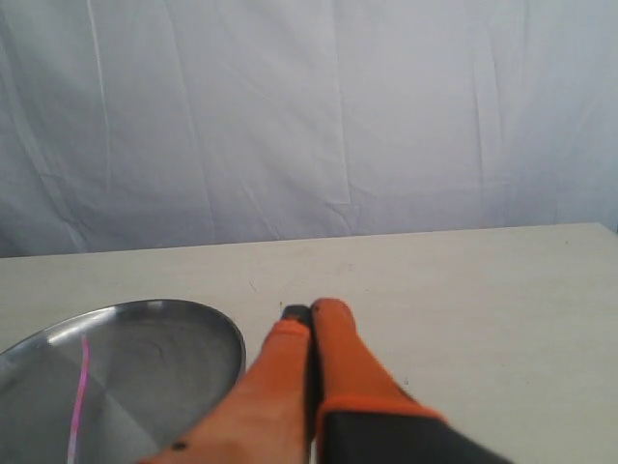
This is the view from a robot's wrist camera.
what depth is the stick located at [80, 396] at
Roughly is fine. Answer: 43 cm.
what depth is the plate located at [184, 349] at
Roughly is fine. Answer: 48 cm.
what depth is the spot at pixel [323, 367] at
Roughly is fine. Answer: 9 cm.
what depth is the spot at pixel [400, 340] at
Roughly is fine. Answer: 47 cm.
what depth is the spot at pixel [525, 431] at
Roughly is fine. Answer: 36 cm.
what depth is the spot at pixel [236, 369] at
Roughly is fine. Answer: 44 cm.
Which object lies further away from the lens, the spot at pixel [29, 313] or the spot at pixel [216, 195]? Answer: The spot at pixel [216, 195].
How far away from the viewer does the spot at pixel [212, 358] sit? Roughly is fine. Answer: 46 cm.
